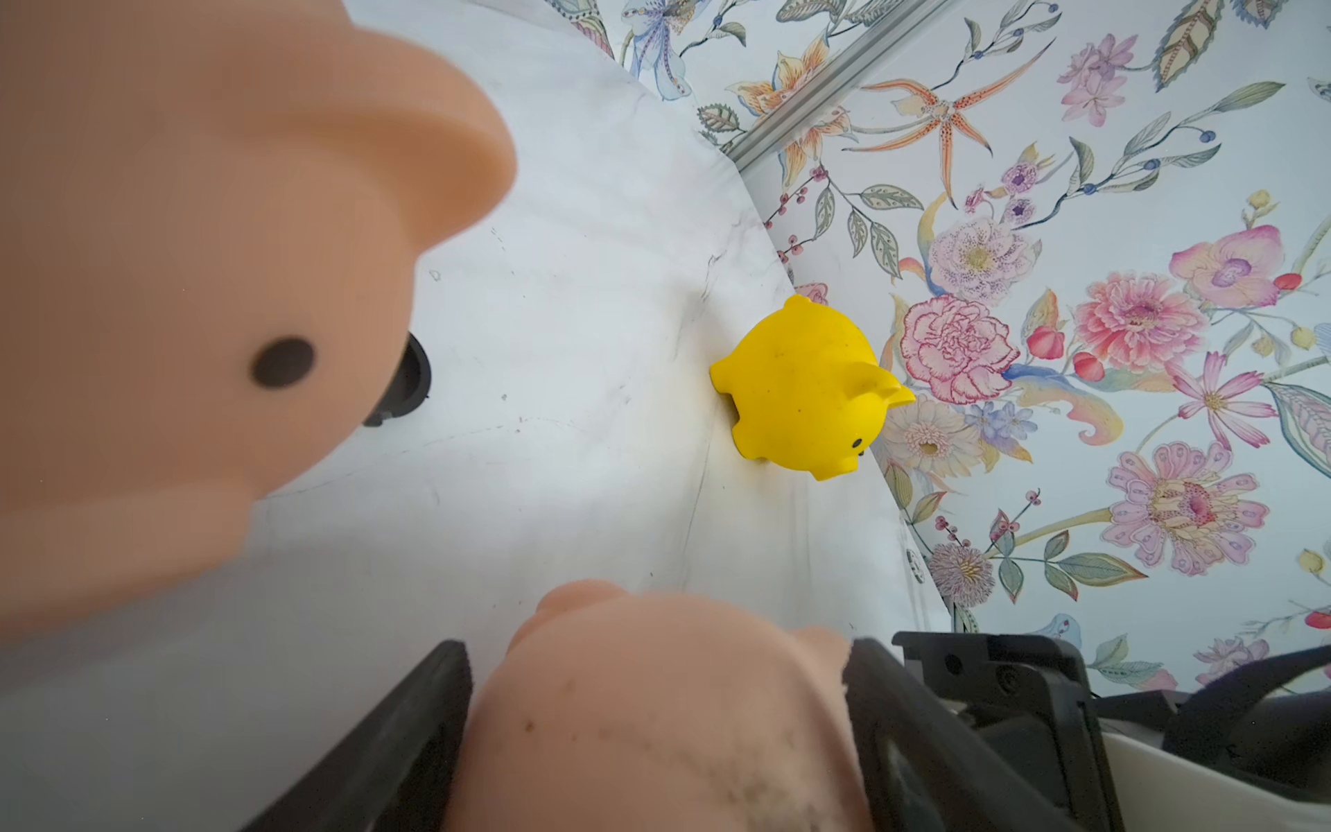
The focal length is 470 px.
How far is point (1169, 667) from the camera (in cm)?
58.9
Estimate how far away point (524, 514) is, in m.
0.17
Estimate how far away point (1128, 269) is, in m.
0.57
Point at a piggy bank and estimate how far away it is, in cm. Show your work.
Pixel: (806, 383)
Opposite edges: (743, 455), (867, 340)
Span in pixels = √((867 - 743)² + (455 - 340)²) = 169 px
True span ≈ 11.0 cm
Depth = focal length · true span / span in pixels = 470 · 11.0 / 169 = 30.6 cm
